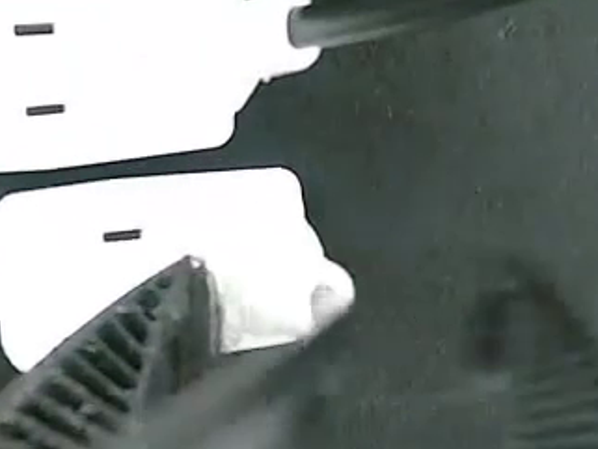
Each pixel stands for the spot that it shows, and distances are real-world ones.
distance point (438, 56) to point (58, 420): 5 in
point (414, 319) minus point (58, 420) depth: 3 in
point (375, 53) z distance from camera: 7 in
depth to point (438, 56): 7 in
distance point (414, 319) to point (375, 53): 2 in
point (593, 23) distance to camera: 8 in
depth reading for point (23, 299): 5 in
